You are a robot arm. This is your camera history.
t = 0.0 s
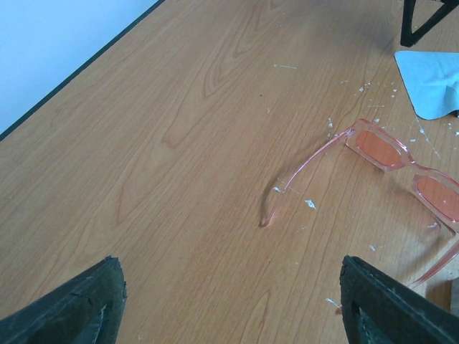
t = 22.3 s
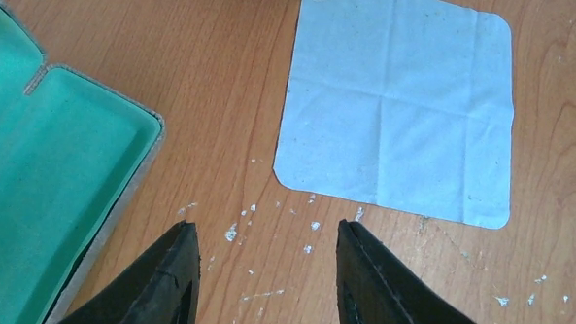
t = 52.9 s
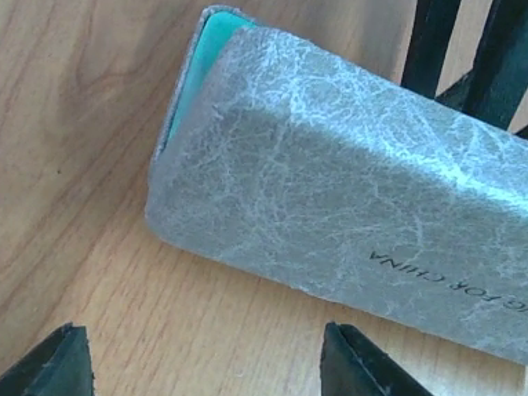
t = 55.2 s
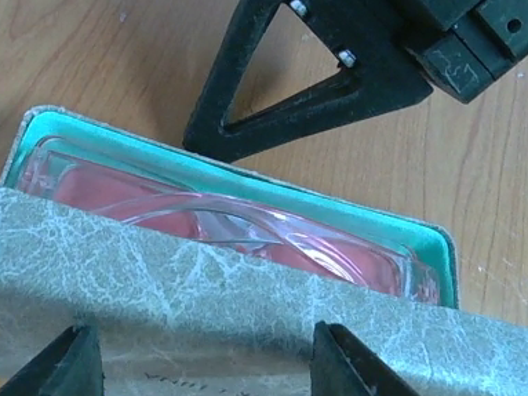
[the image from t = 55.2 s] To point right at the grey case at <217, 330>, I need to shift 0.2 cm right and 0.6 cm up.
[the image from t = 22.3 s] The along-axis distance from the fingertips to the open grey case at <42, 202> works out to 7.2 cm.
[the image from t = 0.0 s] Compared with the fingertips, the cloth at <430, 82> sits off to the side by 27.2 cm right.
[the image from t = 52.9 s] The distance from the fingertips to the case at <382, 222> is 4.1 cm.
